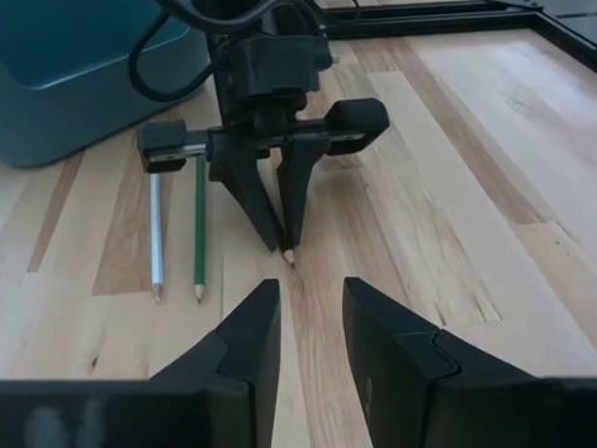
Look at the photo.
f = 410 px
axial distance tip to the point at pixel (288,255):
17.6 cm.
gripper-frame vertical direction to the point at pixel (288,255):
Down.
